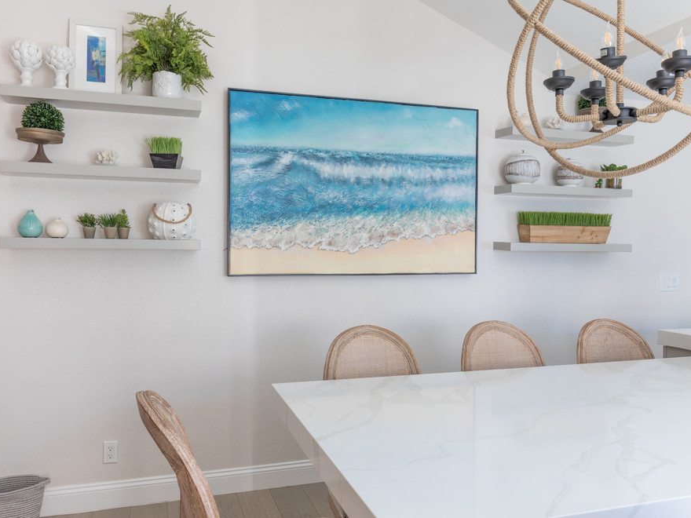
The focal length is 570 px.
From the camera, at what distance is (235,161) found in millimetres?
2858

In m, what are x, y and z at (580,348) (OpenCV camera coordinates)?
(1.11, 0.42, 2.71)

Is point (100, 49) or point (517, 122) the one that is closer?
point (517, 122)

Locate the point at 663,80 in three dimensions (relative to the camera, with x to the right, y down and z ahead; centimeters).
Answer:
(78, -44, 140)

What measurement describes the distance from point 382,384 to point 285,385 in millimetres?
352

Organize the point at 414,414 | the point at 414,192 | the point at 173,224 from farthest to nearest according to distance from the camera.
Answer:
1. the point at 414,192
2. the point at 173,224
3. the point at 414,414

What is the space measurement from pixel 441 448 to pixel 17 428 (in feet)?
7.06

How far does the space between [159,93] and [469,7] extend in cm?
172

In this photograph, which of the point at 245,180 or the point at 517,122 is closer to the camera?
the point at 517,122

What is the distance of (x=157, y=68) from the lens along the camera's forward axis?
2656 millimetres

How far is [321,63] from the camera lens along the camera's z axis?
10.0ft

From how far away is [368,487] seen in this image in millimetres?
1186

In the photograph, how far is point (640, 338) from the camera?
280 centimetres

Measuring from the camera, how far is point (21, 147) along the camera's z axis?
2607 millimetres

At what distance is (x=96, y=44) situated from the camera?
2.66 metres

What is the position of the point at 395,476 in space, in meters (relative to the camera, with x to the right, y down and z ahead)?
(0.11, 0.47, 1.24)

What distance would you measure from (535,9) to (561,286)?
2.42m

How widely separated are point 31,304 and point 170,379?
28.6 inches

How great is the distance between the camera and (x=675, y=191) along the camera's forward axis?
12.5 ft

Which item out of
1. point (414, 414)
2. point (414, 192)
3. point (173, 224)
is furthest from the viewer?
point (414, 192)

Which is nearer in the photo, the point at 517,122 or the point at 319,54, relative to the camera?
the point at 517,122

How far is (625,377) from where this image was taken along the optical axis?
223 cm

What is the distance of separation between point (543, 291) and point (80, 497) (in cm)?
275
